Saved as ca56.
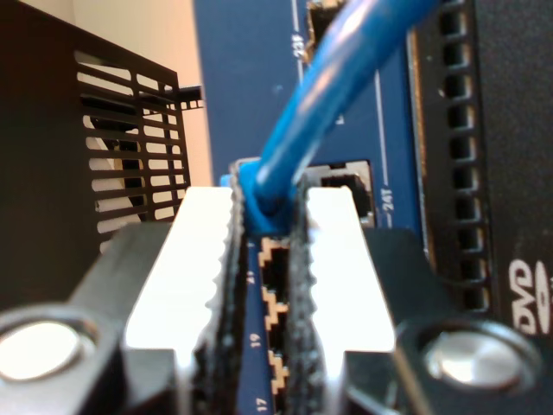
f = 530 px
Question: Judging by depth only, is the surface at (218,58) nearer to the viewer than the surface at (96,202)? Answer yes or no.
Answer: yes

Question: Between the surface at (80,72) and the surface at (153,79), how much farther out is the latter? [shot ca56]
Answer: approximately 0.128 metres

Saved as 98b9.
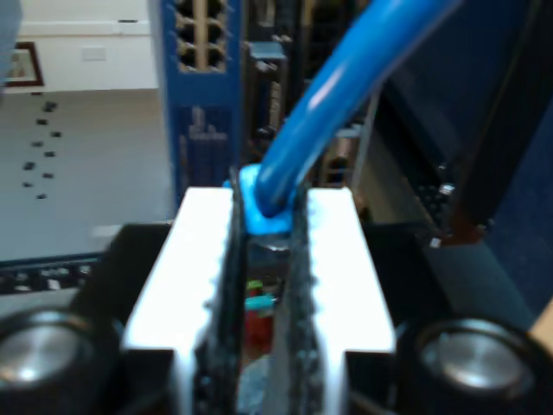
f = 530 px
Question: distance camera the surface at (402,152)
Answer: approximately 0.541 metres

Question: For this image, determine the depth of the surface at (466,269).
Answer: approximately 0.486 metres

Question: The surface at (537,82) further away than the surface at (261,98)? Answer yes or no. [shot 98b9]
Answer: yes

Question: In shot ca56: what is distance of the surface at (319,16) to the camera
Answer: approximately 0.109 metres

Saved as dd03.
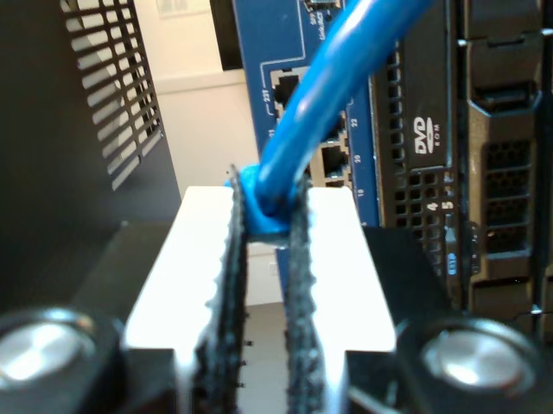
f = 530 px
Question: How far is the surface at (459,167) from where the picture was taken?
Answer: approximately 0.195 metres

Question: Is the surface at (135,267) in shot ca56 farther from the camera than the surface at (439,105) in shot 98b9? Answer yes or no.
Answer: no

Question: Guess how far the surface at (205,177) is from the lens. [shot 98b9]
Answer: approximately 0.353 metres

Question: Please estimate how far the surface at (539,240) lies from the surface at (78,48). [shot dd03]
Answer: approximately 0.360 metres

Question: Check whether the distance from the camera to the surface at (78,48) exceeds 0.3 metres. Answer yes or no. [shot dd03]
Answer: yes

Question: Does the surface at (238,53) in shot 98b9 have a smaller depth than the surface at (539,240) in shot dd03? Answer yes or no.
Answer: no

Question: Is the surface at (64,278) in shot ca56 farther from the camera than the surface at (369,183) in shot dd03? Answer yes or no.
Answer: yes

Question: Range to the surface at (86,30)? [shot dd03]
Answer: approximately 0.430 metres

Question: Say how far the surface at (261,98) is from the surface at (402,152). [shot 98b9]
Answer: approximately 0.276 metres

